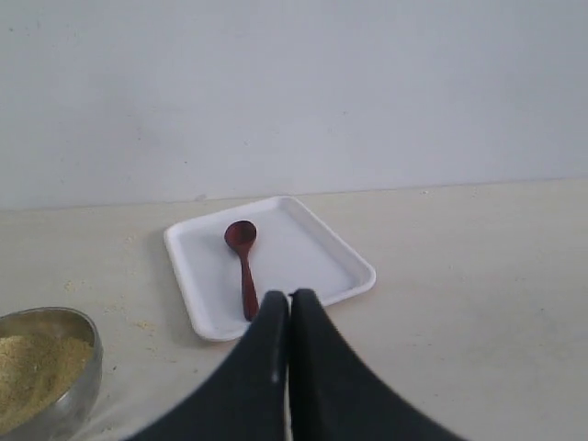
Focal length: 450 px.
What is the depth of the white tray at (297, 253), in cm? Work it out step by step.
True span ≈ 19.4 cm
Edges: (181, 289), (338, 237)
Apparent span = sqrt((338 - 181)^2 + (289 - 237)^2) = 165 px
Depth = focal length * true span / apparent span = 450 * 19.4 / 165 = 52.9 cm
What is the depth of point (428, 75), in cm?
60.8
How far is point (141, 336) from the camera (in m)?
0.446
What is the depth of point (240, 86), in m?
0.633
